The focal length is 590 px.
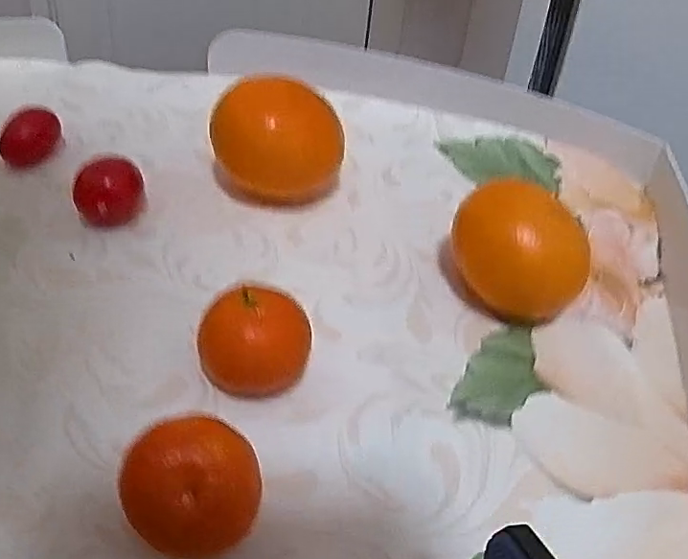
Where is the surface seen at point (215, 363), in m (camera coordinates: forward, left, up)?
(0.176, 0.039, -0.026)

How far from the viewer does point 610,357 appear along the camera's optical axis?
22.1 cm

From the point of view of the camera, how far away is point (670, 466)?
0.611 feet

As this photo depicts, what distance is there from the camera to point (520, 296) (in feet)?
0.704

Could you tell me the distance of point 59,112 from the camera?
1.004 ft

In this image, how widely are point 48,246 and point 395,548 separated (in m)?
0.183

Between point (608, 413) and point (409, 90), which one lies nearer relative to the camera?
point (608, 413)

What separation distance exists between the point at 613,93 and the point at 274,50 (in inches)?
8.98

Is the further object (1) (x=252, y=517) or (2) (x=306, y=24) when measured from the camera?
(2) (x=306, y=24)

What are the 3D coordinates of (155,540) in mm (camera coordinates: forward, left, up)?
(133, 47, -66)

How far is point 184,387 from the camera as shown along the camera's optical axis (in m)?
0.187

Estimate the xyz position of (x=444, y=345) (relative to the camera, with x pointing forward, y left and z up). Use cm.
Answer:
(21.6, -3.8, -2.4)

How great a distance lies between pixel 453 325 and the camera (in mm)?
225

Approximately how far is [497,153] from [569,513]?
7.86 inches

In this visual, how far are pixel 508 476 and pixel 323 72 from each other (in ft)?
0.790

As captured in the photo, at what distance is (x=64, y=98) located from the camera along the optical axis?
1.046ft

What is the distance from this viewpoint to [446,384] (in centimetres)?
20.4

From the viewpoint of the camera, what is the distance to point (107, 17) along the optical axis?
1.216 m

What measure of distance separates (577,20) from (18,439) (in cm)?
38.2

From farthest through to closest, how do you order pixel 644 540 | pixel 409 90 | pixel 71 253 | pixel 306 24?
pixel 306 24
pixel 409 90
pixel 71 253
pixel 644 540

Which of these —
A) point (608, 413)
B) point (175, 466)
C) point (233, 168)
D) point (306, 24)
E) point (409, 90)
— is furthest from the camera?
point (306, 24)

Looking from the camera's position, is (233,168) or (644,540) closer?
(644,540)

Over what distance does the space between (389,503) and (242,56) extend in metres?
0.265
